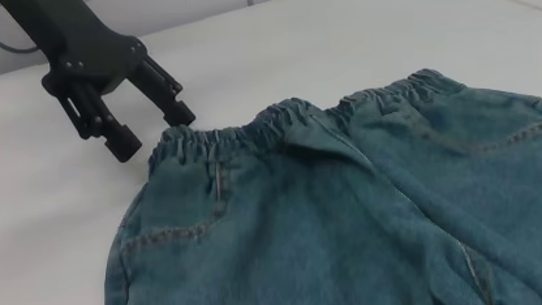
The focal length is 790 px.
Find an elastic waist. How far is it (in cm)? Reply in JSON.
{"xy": [263, 129], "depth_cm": 55.1}
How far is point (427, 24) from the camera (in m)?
0.745
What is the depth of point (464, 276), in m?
0.370
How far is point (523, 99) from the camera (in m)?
0.549
